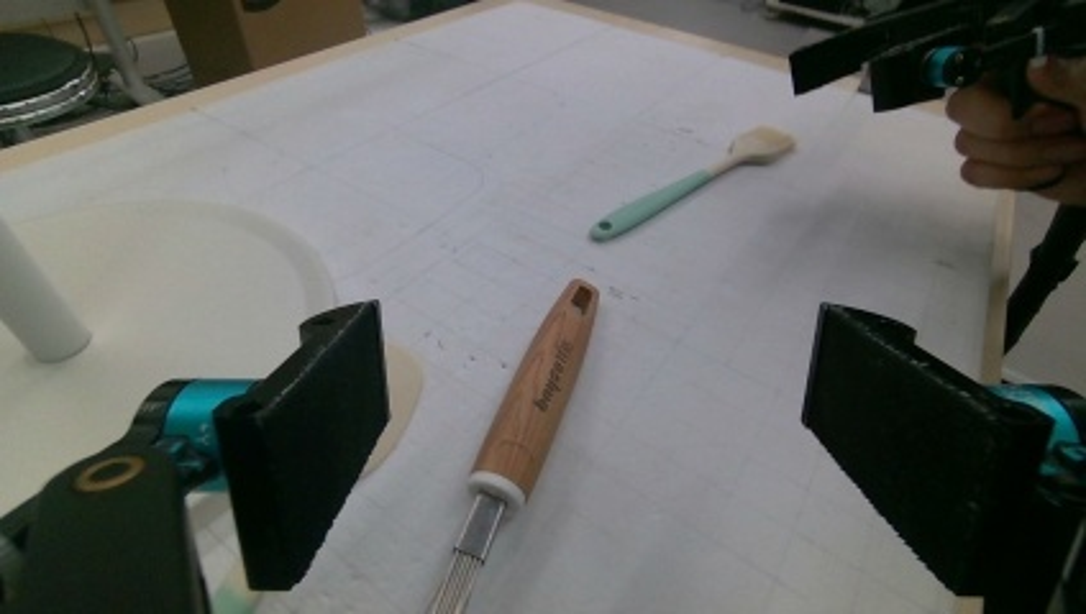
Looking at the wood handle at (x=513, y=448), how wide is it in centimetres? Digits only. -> 2.1
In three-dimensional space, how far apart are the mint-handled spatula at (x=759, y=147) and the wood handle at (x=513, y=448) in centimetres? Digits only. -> 31.0
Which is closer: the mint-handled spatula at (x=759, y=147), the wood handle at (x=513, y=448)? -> wood handle
